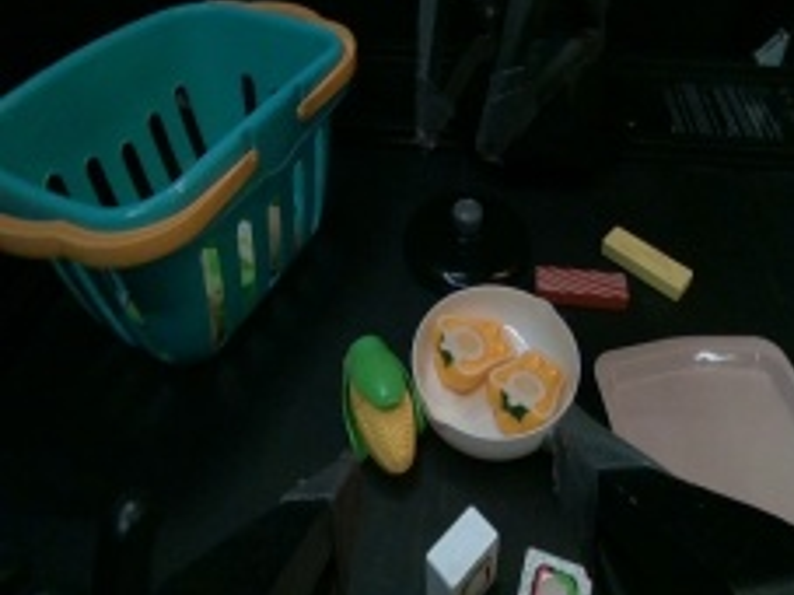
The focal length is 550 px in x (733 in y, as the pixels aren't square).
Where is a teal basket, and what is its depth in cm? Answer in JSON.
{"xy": [176, 155], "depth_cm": 55.4}
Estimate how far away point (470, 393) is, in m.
0.417
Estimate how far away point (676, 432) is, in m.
0.404
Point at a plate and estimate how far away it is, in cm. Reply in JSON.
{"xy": [498, 362], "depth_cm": 42.5}
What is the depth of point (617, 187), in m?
0.584
